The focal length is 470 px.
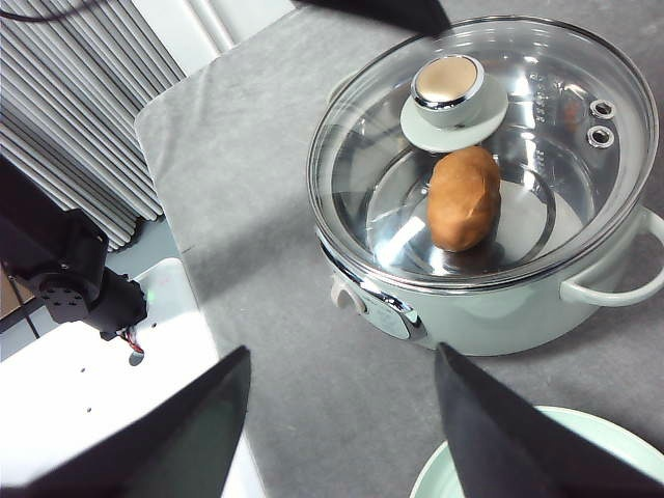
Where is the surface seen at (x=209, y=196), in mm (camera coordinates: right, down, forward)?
(-169, -66, 602)

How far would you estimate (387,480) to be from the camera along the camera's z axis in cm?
37.1

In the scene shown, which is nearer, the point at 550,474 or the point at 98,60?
the point at 550,474

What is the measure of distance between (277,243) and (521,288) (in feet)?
1.00

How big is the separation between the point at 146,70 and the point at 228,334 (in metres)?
1.22

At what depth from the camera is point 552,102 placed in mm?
370

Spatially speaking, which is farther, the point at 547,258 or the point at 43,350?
the point at 43,350

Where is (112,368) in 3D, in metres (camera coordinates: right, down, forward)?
(-0.248, 0.132, 0.513)

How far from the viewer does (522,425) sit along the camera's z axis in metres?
0.08

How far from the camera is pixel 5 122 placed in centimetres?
130.1

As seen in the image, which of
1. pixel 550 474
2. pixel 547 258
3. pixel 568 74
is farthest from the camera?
pixel 568 74

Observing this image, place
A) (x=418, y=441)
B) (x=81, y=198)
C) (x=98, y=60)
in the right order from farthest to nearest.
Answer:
(x=81, y=198)
(x=98, y=60)
(x=418, y=441)

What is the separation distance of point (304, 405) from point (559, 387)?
0.699 feet

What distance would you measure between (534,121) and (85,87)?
1.37m

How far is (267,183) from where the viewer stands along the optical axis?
58.1 centimetres

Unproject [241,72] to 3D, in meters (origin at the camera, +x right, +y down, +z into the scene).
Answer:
(-0.153, -0.268, 0.719)

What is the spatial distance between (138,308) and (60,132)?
3.726 ft

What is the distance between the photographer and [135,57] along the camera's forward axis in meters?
1.38

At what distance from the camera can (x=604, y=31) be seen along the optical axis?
1.737 feet

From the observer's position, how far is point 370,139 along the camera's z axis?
429 millimetres

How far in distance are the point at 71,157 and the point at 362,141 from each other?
1381 mm

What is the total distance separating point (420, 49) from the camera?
0.40 meters

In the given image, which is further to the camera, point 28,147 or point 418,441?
point 28,147
